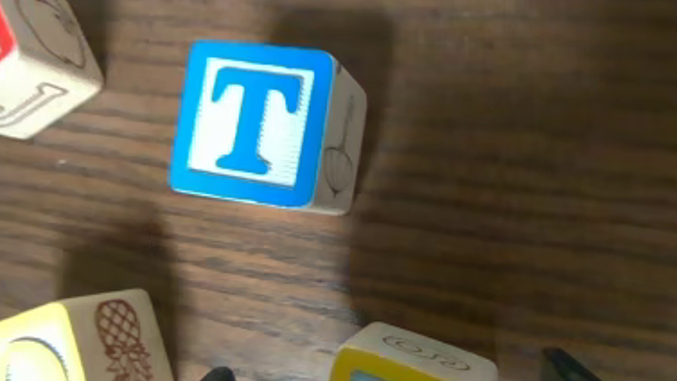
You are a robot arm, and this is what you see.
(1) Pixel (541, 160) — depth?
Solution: 127 mm
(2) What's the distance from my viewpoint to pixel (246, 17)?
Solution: 149 mm
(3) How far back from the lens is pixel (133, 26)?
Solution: 157 mm
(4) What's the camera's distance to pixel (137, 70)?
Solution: 155 mm
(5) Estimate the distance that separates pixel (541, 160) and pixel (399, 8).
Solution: 49 mm
